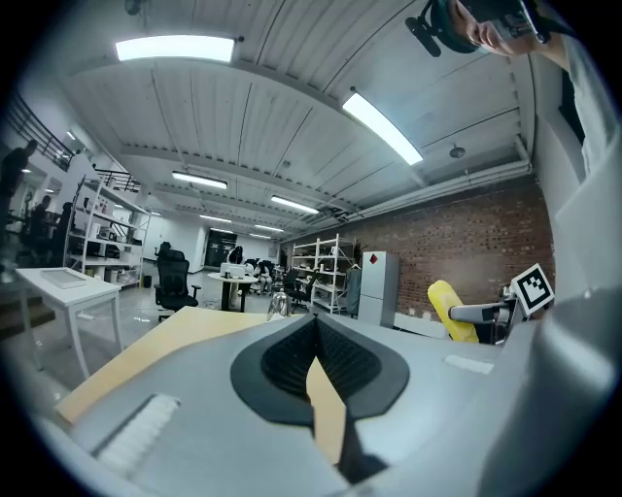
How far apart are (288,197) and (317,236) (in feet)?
6.892

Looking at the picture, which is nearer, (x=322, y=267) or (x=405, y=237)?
(x=405, y=237)

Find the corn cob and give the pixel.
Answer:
[450, 309]

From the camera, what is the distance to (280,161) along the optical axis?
2.346 metres

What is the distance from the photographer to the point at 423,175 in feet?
6.872

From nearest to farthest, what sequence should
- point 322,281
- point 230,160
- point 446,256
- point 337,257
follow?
point 446,256, point 230,160, point 337,257, point 322,281

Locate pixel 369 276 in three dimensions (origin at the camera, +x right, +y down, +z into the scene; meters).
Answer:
(1.068, 0.608, 2.588)

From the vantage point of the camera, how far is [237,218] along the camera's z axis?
5.006 meters

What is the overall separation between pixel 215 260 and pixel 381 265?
5790mm

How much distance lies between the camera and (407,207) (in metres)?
2.664

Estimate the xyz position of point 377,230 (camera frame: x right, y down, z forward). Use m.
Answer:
(1.542, -0.313, 3.290)

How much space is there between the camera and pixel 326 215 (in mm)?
4057

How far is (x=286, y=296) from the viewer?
2.960ft

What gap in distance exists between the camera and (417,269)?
7.650 feet

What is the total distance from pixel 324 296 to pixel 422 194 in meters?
3.854

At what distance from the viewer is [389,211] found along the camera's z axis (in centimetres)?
297.1

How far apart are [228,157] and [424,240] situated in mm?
3874

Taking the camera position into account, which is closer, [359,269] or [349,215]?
[359,269]
